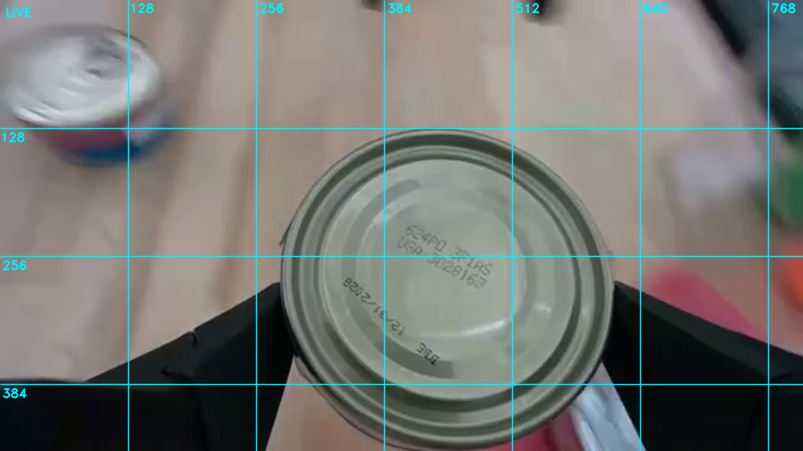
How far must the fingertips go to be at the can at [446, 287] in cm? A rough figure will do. ~2 cm.
